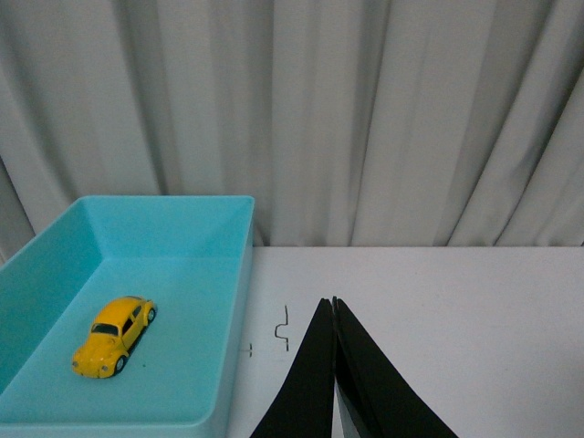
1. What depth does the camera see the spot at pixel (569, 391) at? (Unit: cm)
37.3 centimeters
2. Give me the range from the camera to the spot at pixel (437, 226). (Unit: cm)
55.3 centimeters
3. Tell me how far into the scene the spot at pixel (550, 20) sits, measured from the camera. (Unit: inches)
15.1 inches
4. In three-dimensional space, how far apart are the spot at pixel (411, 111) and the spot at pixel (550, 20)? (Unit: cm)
16.2 centimeters
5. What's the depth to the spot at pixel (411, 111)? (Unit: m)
0.438 meters
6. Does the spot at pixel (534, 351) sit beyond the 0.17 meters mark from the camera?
yes
